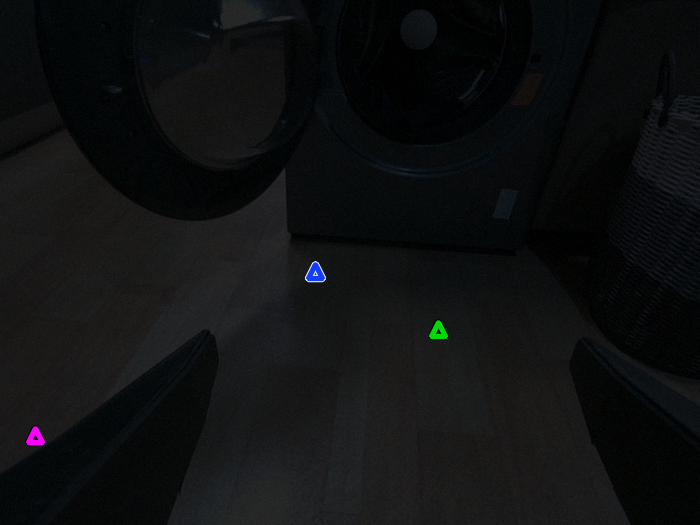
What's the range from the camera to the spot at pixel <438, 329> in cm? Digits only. 90.2
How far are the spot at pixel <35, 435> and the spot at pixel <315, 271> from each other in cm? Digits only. 60.5
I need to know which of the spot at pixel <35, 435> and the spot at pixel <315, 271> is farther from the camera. spot at pixel <315, 271>
